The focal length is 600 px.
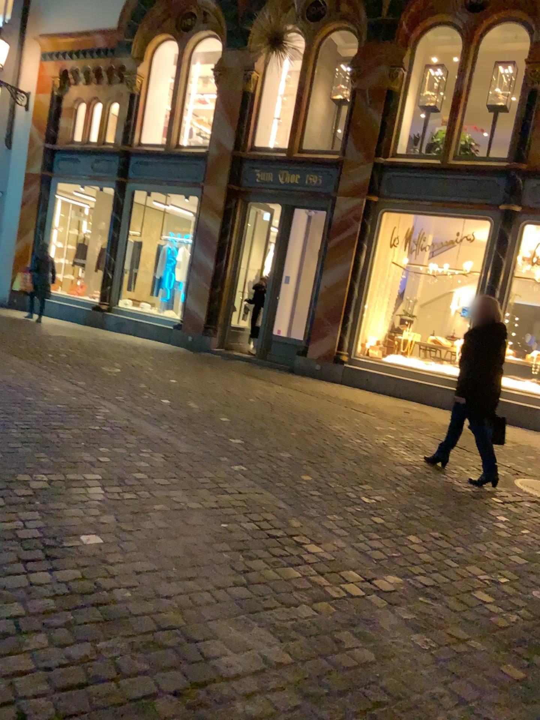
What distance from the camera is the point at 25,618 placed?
2.08 metres

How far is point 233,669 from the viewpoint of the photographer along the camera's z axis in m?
2.04

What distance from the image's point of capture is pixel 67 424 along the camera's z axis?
14.8 ft

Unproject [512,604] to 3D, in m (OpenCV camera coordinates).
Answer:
(1.20, 1.25, 2.96)

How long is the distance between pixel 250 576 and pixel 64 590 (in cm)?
83

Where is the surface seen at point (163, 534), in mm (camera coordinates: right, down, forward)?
(-533, 918, 3008)

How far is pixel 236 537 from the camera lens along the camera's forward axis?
10.4 ft

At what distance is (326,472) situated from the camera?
464 centimetres

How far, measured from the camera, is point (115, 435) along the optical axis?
4.54 m

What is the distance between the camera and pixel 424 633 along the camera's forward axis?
2.54 metres

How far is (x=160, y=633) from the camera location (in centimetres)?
216

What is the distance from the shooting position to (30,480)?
3.34m

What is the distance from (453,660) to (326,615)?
0.52 metres

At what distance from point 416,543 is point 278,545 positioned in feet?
3.02

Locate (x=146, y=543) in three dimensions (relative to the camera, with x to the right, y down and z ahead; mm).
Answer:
(-590, 916, 2869)
